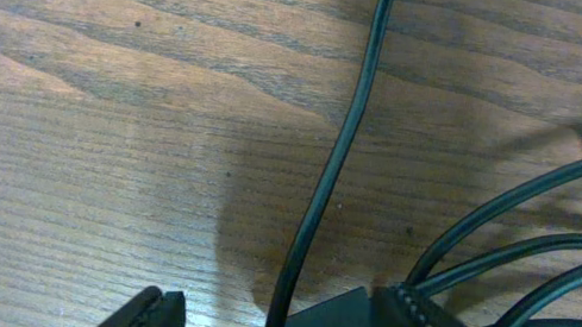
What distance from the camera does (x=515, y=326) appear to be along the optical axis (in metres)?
0.112

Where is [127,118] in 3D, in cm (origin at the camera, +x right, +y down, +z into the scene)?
(-5.6, -1.6, 13.1)

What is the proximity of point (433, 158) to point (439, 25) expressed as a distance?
0.045 m

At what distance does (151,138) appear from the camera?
0.428ft

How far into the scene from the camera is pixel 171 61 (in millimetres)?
133

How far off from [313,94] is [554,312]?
0.335ft

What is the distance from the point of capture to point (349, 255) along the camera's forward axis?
0.125m

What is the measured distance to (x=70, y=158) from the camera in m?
0.131

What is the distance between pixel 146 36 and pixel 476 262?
0.132 metres

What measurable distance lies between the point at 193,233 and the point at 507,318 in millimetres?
99

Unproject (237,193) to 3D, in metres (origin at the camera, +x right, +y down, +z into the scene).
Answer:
(-0.018, 0.010, 0.128)

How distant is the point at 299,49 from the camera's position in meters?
0.131

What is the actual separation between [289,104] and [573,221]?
0.097m

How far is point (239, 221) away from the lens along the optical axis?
127 mm

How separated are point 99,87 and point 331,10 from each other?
84 mm

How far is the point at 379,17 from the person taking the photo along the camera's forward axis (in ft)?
0.430

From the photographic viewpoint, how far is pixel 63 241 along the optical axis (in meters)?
0.128

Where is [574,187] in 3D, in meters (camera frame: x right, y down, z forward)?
(0.089, 0.008, 0.125)
